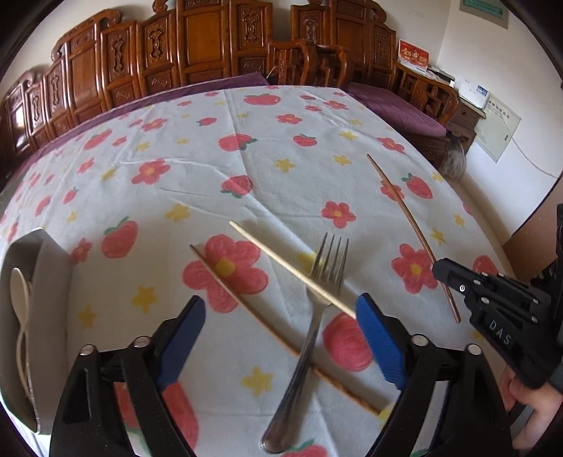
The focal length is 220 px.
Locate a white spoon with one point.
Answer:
[19,292]

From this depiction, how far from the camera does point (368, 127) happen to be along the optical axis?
1.152ft

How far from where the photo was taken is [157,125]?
31.9 cm

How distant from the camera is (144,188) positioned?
0.726ft

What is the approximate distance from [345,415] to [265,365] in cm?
7.1

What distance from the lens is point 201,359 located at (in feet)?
0.428

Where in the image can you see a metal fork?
(309, 345)

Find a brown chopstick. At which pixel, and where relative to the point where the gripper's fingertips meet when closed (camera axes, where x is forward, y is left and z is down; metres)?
(221, 282), offset (0.032, 0.046, -0.001)

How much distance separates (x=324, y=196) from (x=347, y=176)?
0.174 ft

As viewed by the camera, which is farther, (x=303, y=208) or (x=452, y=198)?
(x=452, y=198)

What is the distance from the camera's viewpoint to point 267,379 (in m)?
0.127

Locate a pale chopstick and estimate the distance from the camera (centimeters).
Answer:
[274, 253], 18.1 centimeters

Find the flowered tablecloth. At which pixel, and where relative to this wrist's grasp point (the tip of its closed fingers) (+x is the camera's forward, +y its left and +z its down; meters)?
(281, 148), offset (0.146, -0.001, -0.159)

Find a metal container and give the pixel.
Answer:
(46,266)

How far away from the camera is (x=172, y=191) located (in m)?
0.220

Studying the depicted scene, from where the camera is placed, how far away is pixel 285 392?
0.400ft

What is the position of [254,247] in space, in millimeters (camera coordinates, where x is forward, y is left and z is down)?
(187, 23, 7)

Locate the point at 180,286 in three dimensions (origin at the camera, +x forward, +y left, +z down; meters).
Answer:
(0.160, 0.082, 0.039)

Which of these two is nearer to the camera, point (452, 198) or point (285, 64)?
point (452, 198)

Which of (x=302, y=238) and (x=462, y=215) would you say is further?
(x=462, y=215)

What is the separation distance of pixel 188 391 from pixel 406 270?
0.699 ft

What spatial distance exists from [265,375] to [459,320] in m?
0.192

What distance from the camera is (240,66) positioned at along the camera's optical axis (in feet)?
2.698
